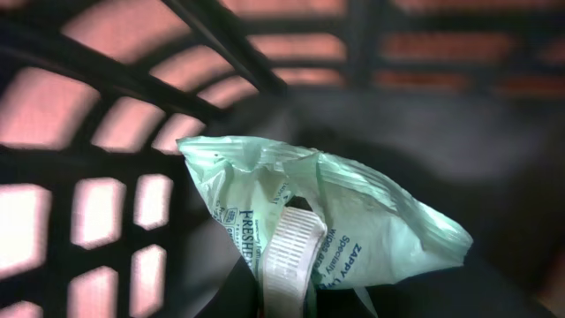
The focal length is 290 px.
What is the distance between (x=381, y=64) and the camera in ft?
0.252

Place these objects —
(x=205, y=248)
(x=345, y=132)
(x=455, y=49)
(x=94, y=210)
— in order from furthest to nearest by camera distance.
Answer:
(x=205, y=248) > (x=345, y=132) > (x=94, y=210) > (x=455, y=49)

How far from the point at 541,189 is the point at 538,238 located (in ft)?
0.058

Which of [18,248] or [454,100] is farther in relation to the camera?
[454,100]

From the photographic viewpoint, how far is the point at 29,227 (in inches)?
2.76

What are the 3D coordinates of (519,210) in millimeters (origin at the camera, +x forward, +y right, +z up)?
(102, 84, -18)

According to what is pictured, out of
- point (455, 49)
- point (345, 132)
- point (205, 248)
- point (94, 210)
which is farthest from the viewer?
point (205, 248)

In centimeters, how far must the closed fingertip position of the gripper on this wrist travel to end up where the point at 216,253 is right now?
5.1

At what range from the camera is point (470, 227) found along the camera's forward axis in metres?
0.107

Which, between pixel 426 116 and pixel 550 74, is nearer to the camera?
pixel 550 74

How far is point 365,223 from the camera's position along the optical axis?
7.0 cm

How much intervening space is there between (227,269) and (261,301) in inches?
2.87

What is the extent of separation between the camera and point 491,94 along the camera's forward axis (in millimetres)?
90

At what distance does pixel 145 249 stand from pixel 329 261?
0.253 ft

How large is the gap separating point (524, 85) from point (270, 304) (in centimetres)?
9.1

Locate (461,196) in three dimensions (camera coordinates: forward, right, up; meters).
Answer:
(0.106, 0.065, -0.014)

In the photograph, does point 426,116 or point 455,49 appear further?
point 426,116

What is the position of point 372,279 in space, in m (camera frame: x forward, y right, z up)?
(0.067, 0.020, -0.028)

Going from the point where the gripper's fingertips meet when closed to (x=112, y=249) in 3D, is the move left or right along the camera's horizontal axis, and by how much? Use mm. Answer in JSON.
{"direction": "left", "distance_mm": 56}

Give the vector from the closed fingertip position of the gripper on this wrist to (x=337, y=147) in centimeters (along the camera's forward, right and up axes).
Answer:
(1.8, 2.2, 3.8)

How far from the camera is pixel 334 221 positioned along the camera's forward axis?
0.070 m

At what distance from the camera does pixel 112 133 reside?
0.262ft

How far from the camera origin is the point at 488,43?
0.197 feet

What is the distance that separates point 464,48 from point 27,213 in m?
0.109

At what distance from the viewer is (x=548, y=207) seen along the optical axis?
0.327 feet

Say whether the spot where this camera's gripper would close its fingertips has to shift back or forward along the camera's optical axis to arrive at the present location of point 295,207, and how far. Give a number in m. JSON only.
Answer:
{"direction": "back", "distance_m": 0.026}

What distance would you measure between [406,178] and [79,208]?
11.0 centimetres
